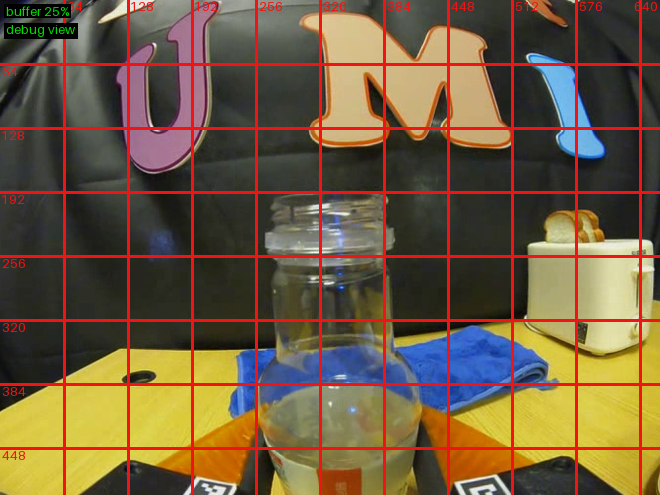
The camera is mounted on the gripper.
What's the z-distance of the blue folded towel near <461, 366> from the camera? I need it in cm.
27.5
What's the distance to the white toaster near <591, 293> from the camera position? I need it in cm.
26.8
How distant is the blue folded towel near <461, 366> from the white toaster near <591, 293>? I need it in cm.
19.2
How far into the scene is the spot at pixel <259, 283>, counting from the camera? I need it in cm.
43.8
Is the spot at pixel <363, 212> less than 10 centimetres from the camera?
Yes
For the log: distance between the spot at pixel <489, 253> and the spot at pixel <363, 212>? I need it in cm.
42.5
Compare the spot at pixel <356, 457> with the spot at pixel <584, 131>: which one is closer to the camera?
spot at pixel <356, 457>
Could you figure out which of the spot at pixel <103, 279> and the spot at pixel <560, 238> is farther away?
spot at pixel <103, 279>
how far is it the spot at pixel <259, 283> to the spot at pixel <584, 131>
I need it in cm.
68.7
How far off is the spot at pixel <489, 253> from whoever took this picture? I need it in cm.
43.8
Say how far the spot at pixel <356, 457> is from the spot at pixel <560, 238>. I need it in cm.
43.8
